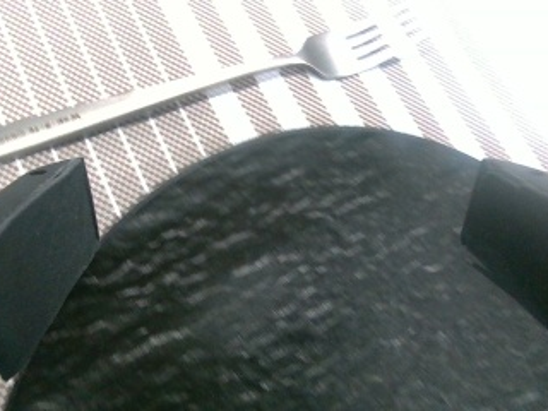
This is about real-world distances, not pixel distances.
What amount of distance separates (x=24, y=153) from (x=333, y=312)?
0.128 m

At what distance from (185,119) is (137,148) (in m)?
0.023

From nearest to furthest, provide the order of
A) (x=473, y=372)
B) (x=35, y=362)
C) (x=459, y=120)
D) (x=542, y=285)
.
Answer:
(x=542, y=285)
(x=35, y=362)
(x=473, y=372)
(x=459, y=120)

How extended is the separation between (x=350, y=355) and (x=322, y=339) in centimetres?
1.1

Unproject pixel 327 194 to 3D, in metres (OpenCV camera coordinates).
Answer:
(0.019, -0.004, 0.133)

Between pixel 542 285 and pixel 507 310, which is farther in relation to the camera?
pixel 507 310

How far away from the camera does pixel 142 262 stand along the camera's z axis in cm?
11.4

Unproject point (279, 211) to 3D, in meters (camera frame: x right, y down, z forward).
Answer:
(0.002, 0.002, 0.129)

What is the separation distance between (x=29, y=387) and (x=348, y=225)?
4.32 inches

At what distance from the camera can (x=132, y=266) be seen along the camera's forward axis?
0.113 metres

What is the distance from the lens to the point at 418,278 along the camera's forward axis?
0.134 meters

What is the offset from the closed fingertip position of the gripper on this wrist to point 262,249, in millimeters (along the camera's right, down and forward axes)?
(-4, 19, 19)

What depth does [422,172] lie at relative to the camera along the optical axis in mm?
139

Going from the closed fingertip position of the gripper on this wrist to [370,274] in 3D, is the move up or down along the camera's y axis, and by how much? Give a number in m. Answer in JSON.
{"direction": "down", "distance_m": 0.029}

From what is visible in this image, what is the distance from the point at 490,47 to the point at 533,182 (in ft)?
0.468

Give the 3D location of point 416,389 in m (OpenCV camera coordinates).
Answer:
(0.048, 0.062, 0.126)

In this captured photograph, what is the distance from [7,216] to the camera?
0.196 feet

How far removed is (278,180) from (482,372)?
0.315 feet

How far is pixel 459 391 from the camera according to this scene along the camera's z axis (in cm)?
12.8

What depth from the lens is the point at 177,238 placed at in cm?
11.8

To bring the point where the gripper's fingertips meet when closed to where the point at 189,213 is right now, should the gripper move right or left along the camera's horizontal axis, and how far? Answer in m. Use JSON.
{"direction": "left", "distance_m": 0.027}

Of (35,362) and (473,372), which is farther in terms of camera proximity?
(473,372)

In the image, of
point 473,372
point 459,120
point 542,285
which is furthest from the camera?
point 459,120

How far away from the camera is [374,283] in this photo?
132mm

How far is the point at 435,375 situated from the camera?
0.421ft

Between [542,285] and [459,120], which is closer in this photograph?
[542,285]

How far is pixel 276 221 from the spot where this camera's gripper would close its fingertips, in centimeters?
2.3
